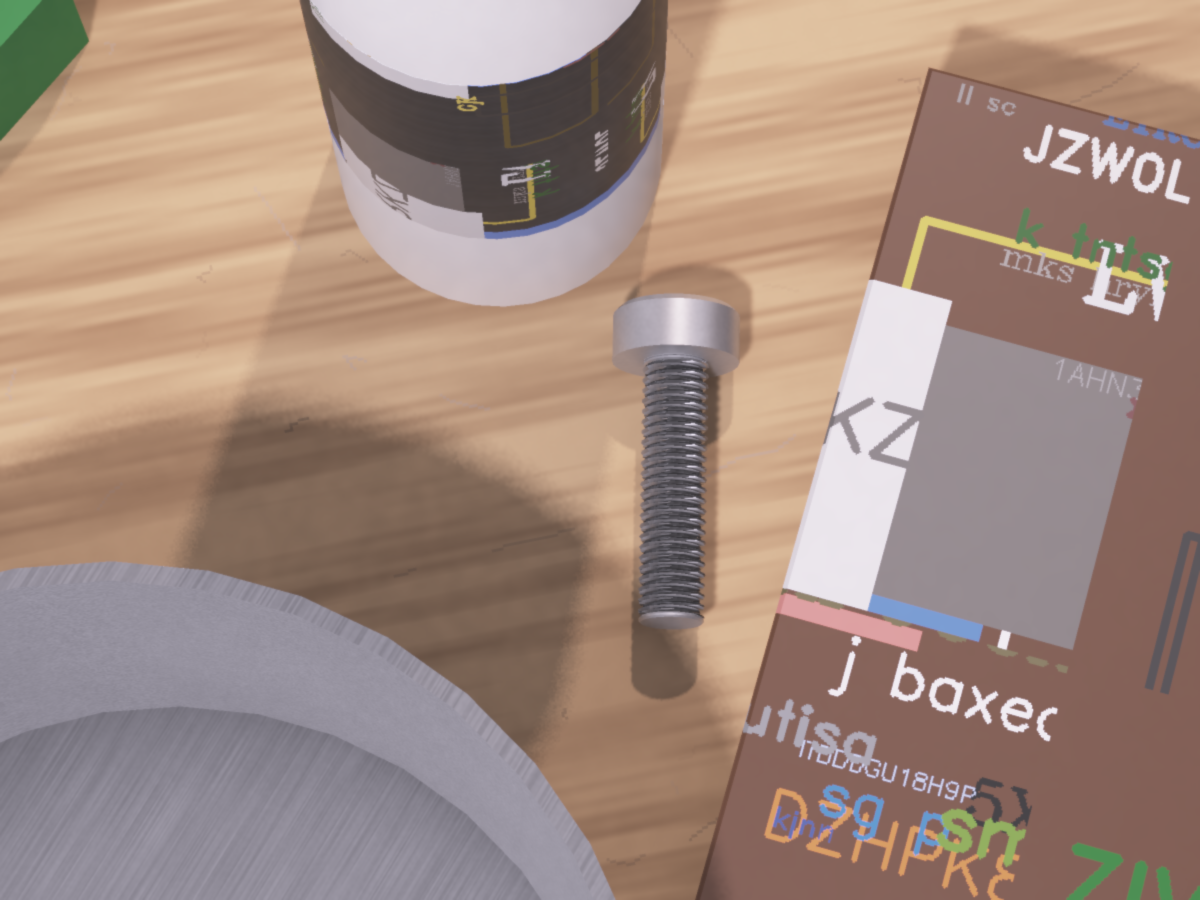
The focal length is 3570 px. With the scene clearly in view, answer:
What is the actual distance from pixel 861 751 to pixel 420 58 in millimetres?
143

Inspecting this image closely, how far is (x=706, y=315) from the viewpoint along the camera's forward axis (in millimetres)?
631

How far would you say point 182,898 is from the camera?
623 mm

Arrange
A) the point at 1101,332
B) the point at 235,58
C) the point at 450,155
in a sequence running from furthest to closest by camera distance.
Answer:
the point at 235,58 → the point at 1101,332 → the point at 450,155

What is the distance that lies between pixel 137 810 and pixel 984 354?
16.8 cm

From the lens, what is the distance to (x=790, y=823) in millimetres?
592

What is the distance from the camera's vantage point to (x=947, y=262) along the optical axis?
616 mm

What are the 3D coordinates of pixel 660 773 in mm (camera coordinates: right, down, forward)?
(11, 57, 632)

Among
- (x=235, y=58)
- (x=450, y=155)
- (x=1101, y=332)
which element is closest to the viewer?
(x=450, y=155)

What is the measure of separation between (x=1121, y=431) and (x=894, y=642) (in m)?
0.054

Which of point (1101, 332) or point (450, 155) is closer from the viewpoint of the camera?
point (450, 155)

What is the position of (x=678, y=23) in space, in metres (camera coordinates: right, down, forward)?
(0.015, -0.080, 0.668)

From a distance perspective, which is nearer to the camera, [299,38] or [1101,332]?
[1101,332]

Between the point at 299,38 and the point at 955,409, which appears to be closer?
the point at 955,409

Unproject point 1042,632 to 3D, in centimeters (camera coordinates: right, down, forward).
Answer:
(7.4, 3.1, 60.0)

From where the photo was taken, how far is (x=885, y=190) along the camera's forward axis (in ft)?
2.164

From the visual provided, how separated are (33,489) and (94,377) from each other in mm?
23

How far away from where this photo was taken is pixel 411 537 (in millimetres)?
643

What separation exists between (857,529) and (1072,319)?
0.053m

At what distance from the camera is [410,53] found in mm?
534

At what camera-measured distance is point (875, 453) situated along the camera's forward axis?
60.8 centimetres

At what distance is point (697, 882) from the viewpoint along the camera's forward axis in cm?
62.7

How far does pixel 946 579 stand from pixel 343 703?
0.104 metres
